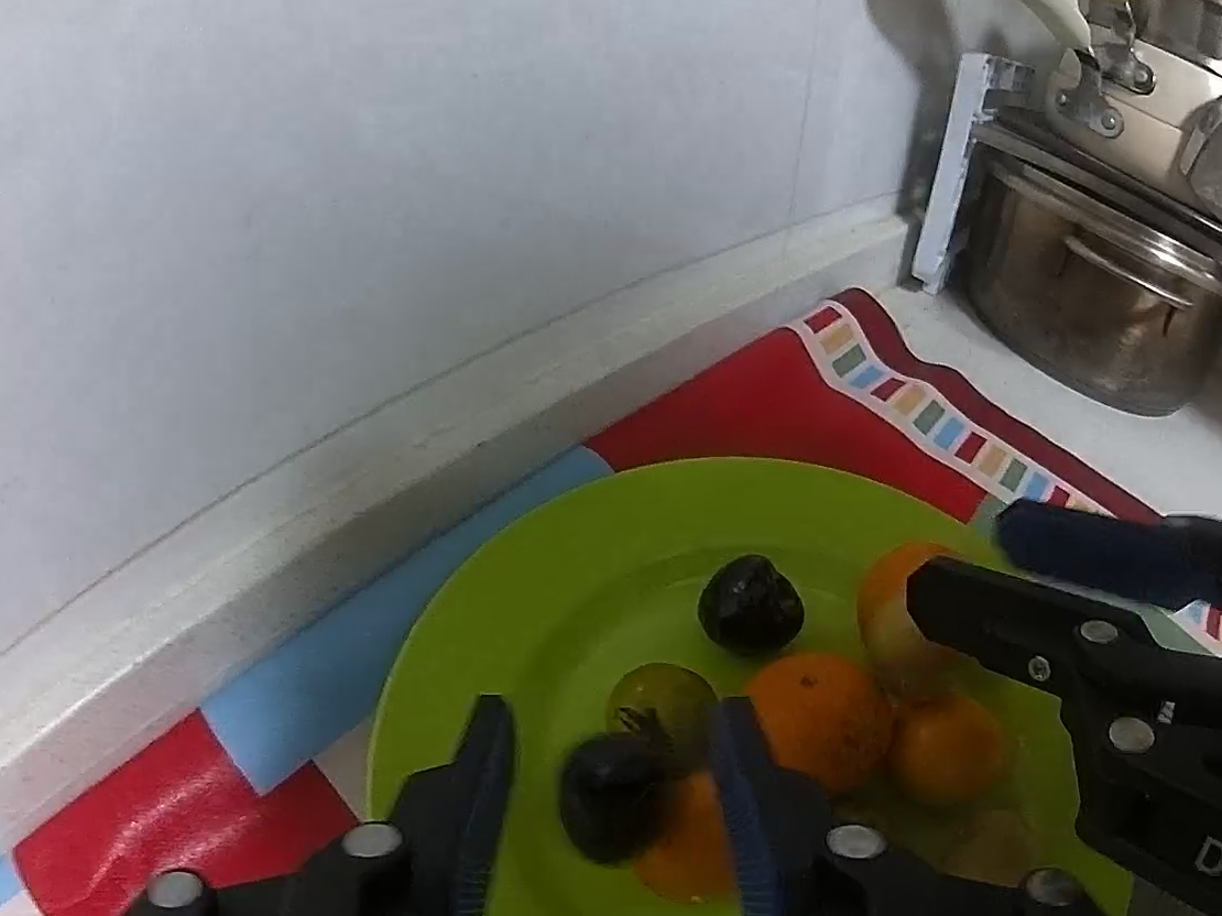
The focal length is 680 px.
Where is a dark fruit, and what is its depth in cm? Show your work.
Location: (749, 607)
Edges: (716, 644), (785, 576)
Apparent size = √((785 − 716)² + (644 − 576)²) = 97 px
Physical size ≈ 2.7 cm
Depth = focal length × physical size / apparent size = 680 × 2.7 / 97 = 18.9 cm
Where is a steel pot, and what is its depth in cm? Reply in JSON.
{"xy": [1095, 315], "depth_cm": 28.9}
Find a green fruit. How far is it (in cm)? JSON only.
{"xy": [655, 695], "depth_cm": 16.4}
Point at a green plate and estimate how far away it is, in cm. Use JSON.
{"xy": [556, 634], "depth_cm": 19.7}
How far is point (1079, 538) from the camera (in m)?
0.127
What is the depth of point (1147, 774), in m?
0.061
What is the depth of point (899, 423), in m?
0.286
